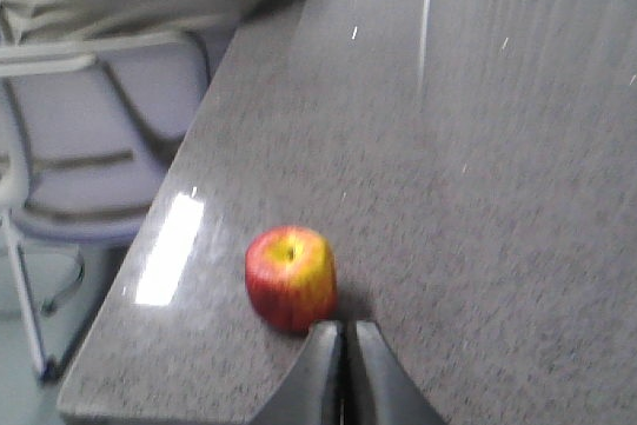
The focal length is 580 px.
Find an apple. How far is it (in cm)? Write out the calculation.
Pixel: (290, 278)
Opposite edges: (291, 226), (291, 332)
Size in the image = 332 - 226 = 106 px
Actual size ≈ 7.9 cm
Depth = focal length · actual size / size in the image = 580 · 7.9 / 106 = 43.2 cm
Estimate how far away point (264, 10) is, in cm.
98.3
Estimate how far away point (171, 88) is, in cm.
94.7
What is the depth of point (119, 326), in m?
0.442
